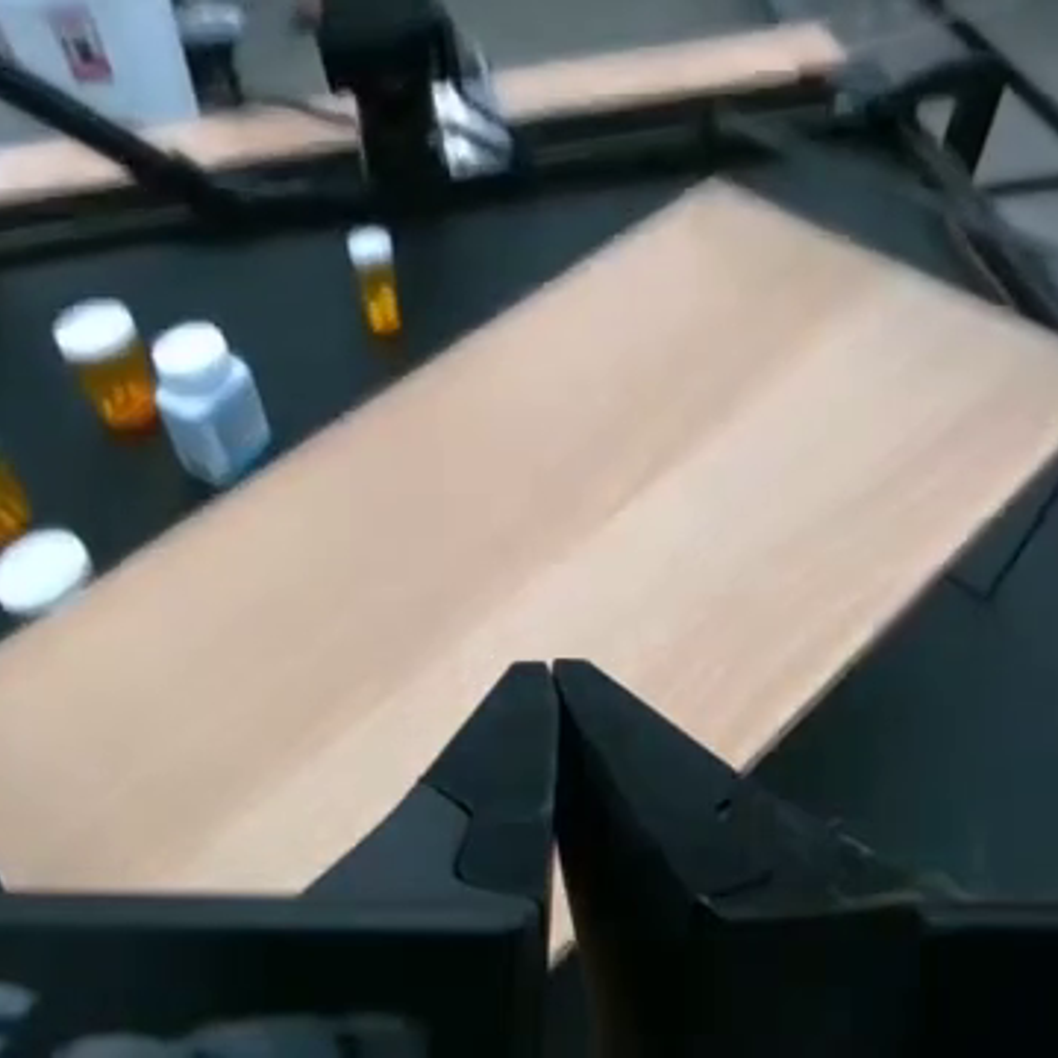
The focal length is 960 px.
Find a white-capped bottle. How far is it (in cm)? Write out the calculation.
Position in the image: (210, 409)
Endpoints: (162, 419), (255, 384)
Size in pixels = √((255 - 162)² + (419 - 384)²) = 99 px
Real size ≈ 5.4 cm
Depth = focal length · real size / size in pixels = 960 · 5.4 / 99 = 52.4 cm
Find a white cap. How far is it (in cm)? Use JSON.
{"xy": [42, 568], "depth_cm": 44.8}
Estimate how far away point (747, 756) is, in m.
0.273
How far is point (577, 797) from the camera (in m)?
0.087
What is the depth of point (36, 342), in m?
0.660
